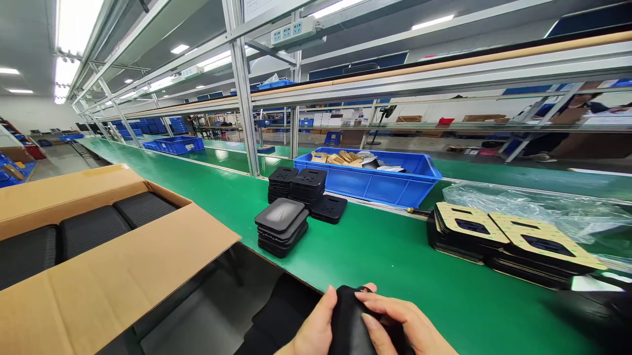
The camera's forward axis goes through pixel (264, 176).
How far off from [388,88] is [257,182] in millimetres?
734

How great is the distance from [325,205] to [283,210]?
0.610ft

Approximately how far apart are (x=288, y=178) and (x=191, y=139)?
4.873ft

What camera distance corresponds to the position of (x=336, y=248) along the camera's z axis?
0.40m

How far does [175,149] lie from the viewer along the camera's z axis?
162.0 centimetres

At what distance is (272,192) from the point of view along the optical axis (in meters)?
0.57

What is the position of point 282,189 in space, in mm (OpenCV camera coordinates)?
(65, 60, 548)

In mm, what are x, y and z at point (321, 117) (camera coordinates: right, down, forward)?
(1446, -1985, 3875)

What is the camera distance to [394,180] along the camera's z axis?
51.2cm

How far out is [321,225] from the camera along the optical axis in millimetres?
486

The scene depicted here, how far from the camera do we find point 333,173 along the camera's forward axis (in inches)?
24.37

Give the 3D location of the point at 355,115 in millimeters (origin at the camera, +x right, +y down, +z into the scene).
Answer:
(2044, -1827, 3455)

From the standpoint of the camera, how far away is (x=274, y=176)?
560 millimetres

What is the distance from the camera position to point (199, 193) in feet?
2.59

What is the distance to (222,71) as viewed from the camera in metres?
0.96
